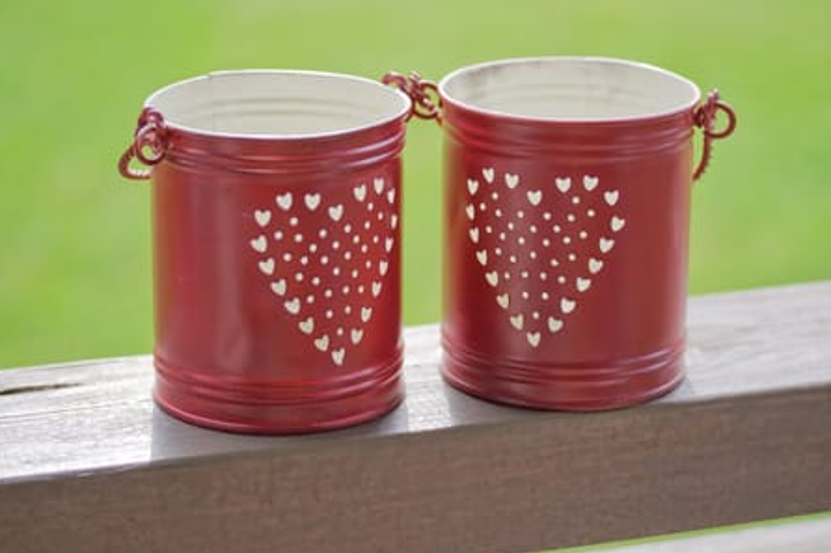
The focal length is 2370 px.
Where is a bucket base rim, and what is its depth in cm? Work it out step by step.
Location: (280, 404)
Opposite edges: (157, 404), (403, 399)
Size in pixels = sqrt((403 - 157)^2 + (404 - 399)^2) = 246 px
Physical size ≈ 7.6 cm
Depth = focal length * physical size / size in pixels = 2370 * 7.6 / 246 = 73.2 cm
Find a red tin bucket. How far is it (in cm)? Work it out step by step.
Location: (276, 246)
Opposite edges: (269, 71), (284, 429)
Size in pixels = sqrt((284 - 269)^2 + (429 - 71)^2) = 358 px
Physical size ≈ 10.9 cm
Depth = focal length * physical size / size in pixels = 2370 * 10.9 / 358 = 72.2 cm
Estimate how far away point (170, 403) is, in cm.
74.5
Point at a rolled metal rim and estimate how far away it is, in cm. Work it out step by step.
Location: (278, 105)
Opposite edges: (146, 103), (410, 105)
Size in pixels = sqrt((410 - 146)^2 + (105 - 103)^2) = 264 px
Physical size ≈ 8.5 cm
Depth = focal length * physical size / size in pixels = 2370 * 8.5 / 264 = 76.3 cm
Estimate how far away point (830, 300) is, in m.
0.841
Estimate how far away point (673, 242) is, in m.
0.749
